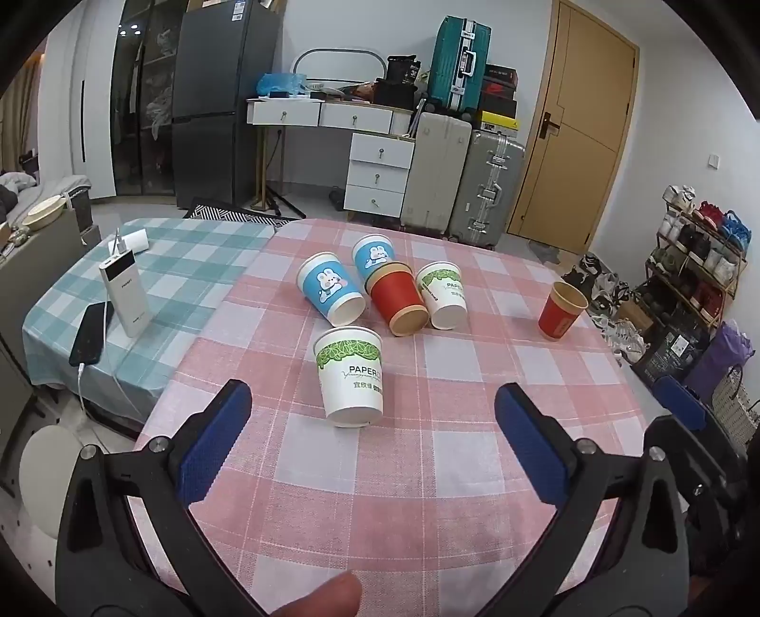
1. Which way, left or right, should the white-green cup near (x=346, y=352) be dragged across the image to reach the red cup near (x=565, y=303)?
Right
2. Is the width of the white-green cup near (x=346, y=352) under 3 centimetres?
No
